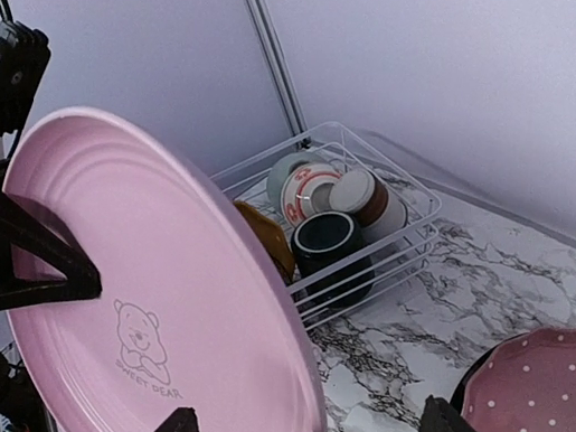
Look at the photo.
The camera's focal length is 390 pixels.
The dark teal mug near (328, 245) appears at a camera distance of 41.1 cm.
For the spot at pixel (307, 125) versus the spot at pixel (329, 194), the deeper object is the spot at pixel (307, 125).
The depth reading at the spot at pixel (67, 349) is 18.6 cm.
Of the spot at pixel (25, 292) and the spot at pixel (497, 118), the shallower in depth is the spot at pixel (25, 292).
